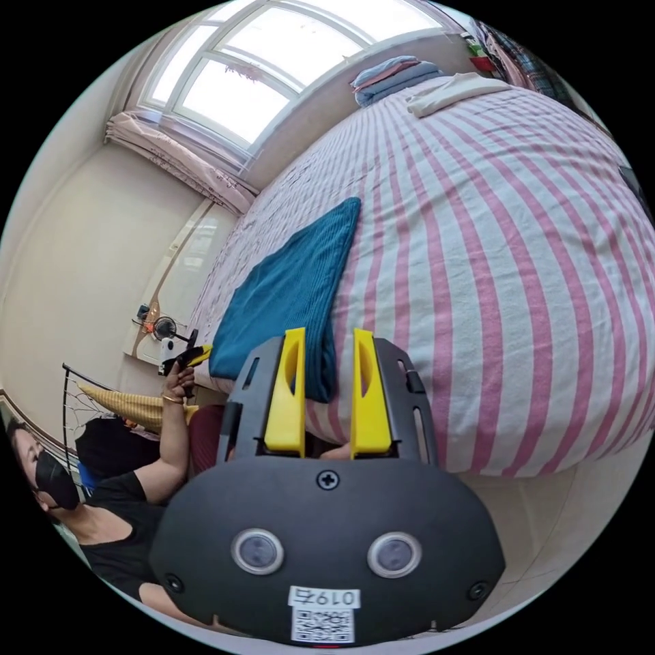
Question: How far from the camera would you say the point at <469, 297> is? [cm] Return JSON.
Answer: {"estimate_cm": 13.7}

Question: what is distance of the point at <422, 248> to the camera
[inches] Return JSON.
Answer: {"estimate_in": 7.6}

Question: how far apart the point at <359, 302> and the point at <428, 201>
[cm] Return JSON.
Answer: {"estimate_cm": 17.2}

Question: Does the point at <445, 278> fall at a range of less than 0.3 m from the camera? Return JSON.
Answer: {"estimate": true}

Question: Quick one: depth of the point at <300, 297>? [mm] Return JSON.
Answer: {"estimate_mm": 306}

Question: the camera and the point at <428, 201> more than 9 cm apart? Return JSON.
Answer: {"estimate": true}

